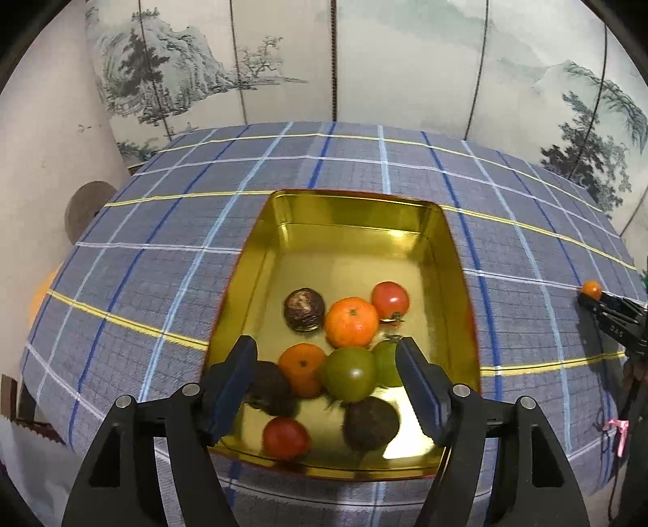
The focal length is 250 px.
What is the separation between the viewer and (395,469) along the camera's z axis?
0.131m

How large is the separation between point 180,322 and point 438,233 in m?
0.267

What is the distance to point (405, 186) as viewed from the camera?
13.01 inches

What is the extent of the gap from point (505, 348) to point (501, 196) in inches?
11.07

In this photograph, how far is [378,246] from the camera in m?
0.256

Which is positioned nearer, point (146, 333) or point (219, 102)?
point (146, 333)

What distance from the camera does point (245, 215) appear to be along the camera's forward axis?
0.295 metres

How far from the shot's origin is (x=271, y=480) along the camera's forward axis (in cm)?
12.7

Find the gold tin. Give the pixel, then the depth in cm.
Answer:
(454,260), 19.1 cm

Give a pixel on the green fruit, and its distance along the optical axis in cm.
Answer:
[350,372], 13.9 cm

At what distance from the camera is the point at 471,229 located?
10.89 inches

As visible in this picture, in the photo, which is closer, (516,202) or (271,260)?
(271,260)

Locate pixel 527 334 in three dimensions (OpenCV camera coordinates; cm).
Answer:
(20.8, 6.2, 18.6)

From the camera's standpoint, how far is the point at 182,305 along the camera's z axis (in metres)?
0.217

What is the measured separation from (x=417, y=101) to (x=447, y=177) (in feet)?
1.785

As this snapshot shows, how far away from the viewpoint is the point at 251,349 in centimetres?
10.1

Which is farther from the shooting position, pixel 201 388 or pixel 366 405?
pixel 366 405

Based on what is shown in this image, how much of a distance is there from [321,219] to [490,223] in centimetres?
23.3

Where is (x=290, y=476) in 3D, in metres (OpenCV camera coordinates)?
(-0.024, 0.141, 0.131)
